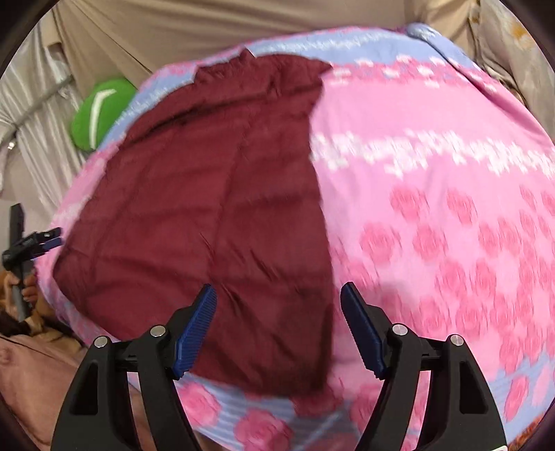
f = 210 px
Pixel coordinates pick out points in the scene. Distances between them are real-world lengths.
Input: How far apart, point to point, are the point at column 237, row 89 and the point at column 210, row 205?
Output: 28.4 cm.
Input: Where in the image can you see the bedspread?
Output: column 434, row 190
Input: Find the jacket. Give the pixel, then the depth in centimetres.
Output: column 208, row 208, 22.9 cm
